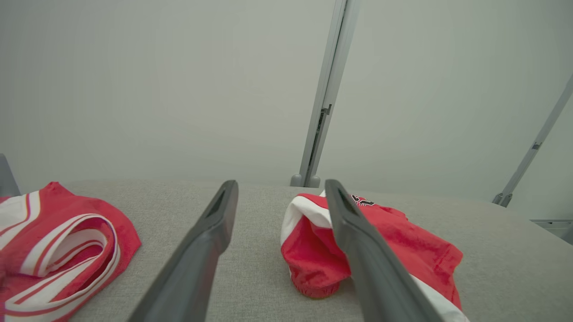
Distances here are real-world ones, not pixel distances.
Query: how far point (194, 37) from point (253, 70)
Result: 172 mm
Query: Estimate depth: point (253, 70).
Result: 635 mm
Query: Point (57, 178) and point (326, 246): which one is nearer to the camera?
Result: point (326, 246)
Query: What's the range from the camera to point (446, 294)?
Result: 231 mm
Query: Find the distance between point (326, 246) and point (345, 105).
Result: 582 mm
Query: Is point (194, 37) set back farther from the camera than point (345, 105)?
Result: no
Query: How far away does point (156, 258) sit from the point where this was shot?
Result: 239 mm
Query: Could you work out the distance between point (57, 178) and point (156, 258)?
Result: 707 mm
